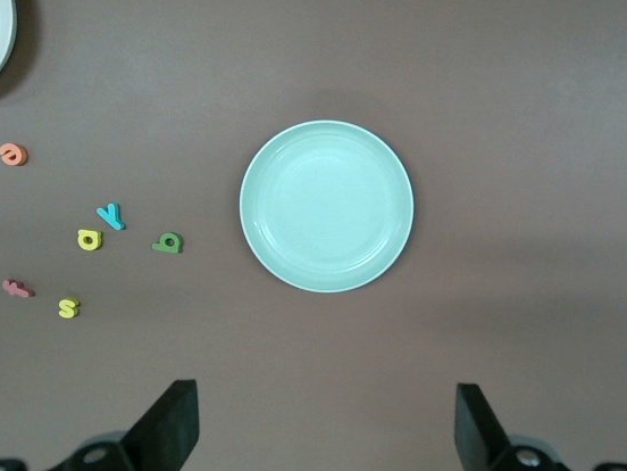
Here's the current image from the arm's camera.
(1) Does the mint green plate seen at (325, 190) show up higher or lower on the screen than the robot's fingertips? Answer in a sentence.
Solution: In the photo, the mint green plate seen at (325, 190) appears higher than the robot's fingertips.
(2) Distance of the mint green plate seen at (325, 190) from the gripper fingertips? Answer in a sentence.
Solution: The straight-line distance between the gripper tips and the mint green plate seen at (325, 190) is 374 mm.
